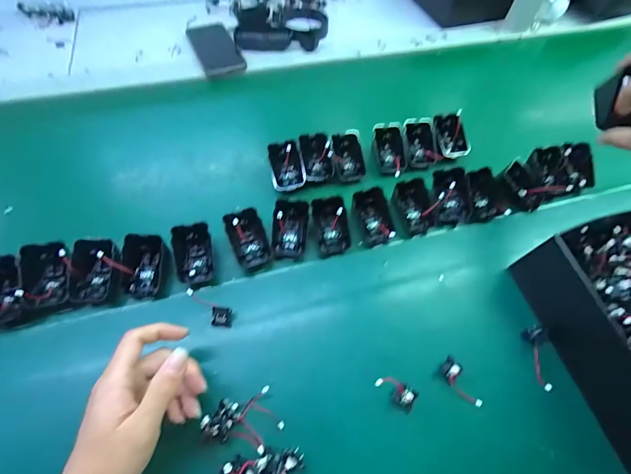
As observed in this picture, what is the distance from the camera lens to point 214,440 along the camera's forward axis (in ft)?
0.974

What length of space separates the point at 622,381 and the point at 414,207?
0.879 ft

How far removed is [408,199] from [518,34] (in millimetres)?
550

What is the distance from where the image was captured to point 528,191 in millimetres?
462

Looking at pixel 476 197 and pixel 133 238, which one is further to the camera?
pixel 476 197

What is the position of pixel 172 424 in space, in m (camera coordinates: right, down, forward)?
(-0.129, 0.169, 0.294)

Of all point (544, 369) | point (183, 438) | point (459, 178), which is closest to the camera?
point (183, 438)

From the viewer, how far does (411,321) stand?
1.230 feet

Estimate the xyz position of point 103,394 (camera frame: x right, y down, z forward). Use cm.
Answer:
(-16.1, 11.9, 24.7)

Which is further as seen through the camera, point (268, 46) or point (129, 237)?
point (268, 46)

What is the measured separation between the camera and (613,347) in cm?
29.6

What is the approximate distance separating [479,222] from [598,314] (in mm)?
172

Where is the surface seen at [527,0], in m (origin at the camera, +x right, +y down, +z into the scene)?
(0.426, -0.476, 0.656)

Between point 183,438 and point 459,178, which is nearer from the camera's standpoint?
point 183,438

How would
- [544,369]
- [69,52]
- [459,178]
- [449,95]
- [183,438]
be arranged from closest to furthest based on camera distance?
[183,438]
[544,369]
[459,178]
[69,52]
[449,95]

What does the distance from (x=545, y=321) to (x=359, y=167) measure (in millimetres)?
293

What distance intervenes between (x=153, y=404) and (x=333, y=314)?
7.91 inches

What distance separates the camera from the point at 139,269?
0.381m

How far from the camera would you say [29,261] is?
350 millimetres

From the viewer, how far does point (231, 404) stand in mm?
310

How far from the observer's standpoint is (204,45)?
0.615m

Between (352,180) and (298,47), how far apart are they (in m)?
0.329

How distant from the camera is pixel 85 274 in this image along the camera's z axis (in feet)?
1.208
